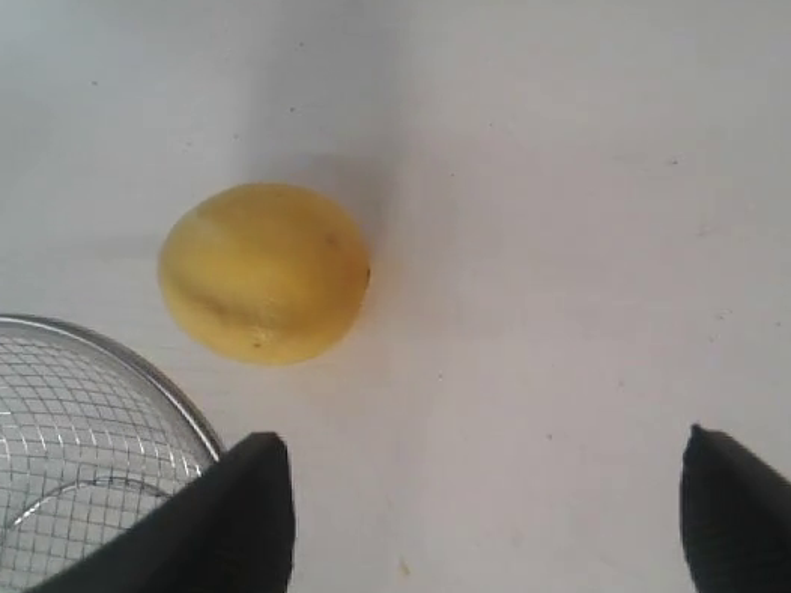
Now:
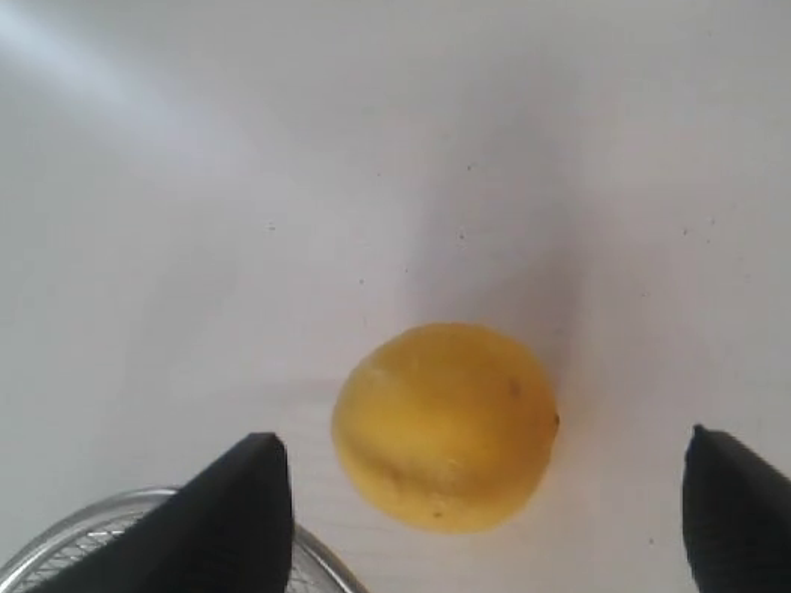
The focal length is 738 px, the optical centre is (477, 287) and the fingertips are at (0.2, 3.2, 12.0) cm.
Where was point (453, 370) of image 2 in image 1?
[276, 222]
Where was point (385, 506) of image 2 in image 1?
[209, 340]
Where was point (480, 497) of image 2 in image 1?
[297, 331]
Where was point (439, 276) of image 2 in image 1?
[267, 144]
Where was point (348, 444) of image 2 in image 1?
[173, 282]
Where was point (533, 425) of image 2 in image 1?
[346, 274]
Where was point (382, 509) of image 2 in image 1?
[206, 343]
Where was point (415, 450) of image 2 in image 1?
[238, 289]
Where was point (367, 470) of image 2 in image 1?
[192, 304]
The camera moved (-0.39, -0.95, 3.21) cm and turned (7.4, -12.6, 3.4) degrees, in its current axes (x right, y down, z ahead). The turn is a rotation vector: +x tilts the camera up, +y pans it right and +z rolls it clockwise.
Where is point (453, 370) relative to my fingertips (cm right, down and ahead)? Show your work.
In image 1: (276, 222)
Lens distortion: small
With the camera's turn undone = (276, 222) rotated by (-7.4, 12.6, -3.4) degrees = (443, 325)
Disparity in y = 325 - 370 = -45 px
Pixels from centre = 325 - 287 = 38 px
Depth = (focal length × move down - pixels from centre × move ahead) / disparity = (738 × (-0.95) - 38 × 3.21) / (-45) = (-701.1 - 121.98) / (-45) = -823.08 / (-45) = 18.3 cm
Right of the camera = (x - centre x) × depth / focal length = (453 - 477) × 18.3 / 738 = -0.6 cm
Down from the camera = (y - centre y) × depth / focal length = (370 - 287) × 18.3 / 738 = 2.1 cm
Offset = (right, down, depth) - fingertips = (-0.6, 2.1, 18.3) - (0.2, 3.2, 12.0) = (-0.8, -1.1, 6.3) cm
If I closed now, would that point be between the fingertips? no
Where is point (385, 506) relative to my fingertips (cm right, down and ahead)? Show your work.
In image 1: (209, 340)
Lens distortion: small
With the camera's turn undone = (209, 340) rotated by (-7.4, 12.6, -3.4) degrees = (385, 443)
Disparity in y = 443 - 506 = -63 px
Pixels from centre = 443 - 287 = 156 px
Depth = (focal length × move down - pixels from centre × move ahead) / disparity = (738 × (-0.95) - 156 × 3.21) / (-63) = (-701.1 - 500.76) / (-63) = -1201.86 / (-63) = 19.1 cm
Right of the camera = (x - centre x) × depth / focal length = (385 - 477) × 19.1 / 738 = -2.4 cm
Down from the camera = (y - centre y) × depth / focal length = (506 - 287) × 19.1 / 738 = 5.7 cm
Offset = (right, down, depth) - fingertips = (-2.4, 5.7, 19.1) - (0.2, 3.2, 12.0) = (-2.6, 2.5, 7.1) cm
If I closed now, would that point be between the fingertips? no
